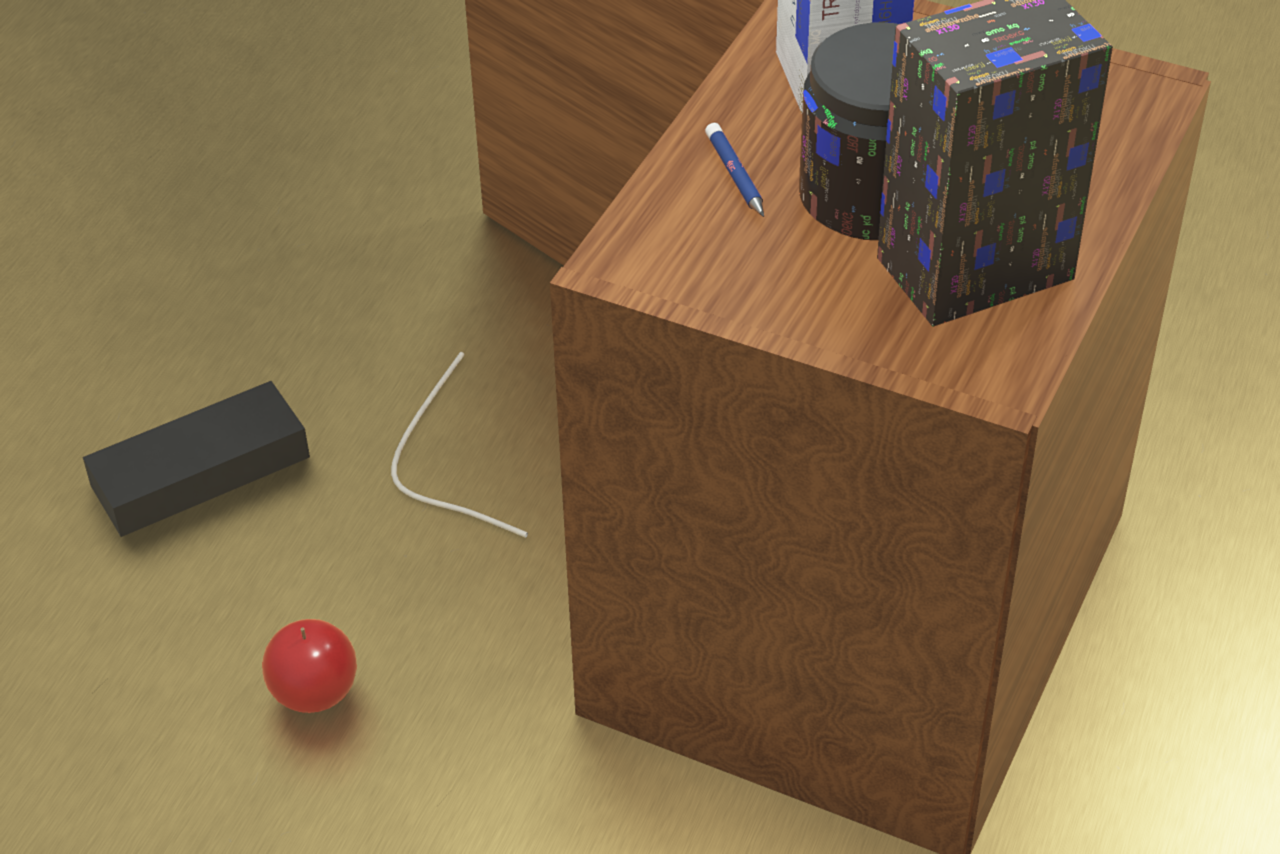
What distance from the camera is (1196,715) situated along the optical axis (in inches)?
61.35

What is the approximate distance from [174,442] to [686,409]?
565mm

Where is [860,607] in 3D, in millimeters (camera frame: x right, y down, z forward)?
(132, 108, 1348)

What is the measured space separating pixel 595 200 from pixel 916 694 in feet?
1.920

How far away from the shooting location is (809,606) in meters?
1.369

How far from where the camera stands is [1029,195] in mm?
1208

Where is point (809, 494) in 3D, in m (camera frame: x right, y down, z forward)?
(0.098, 0.039, 1.300)

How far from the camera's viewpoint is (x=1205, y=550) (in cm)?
166.4

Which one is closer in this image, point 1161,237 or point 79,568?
point 1161,237

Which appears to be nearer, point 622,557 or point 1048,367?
point 1048,367

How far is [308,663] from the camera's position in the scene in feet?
5.026

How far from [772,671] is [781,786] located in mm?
120

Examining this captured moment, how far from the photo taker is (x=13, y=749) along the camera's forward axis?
5.097 feet

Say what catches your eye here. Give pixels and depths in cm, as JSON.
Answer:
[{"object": "box", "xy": [989, 152], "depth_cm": 117.2}]

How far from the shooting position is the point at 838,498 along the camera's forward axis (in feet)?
4.235

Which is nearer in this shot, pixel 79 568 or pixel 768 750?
pixel 768 750

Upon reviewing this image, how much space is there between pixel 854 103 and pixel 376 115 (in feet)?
2.933

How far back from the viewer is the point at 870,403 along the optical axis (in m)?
1.227
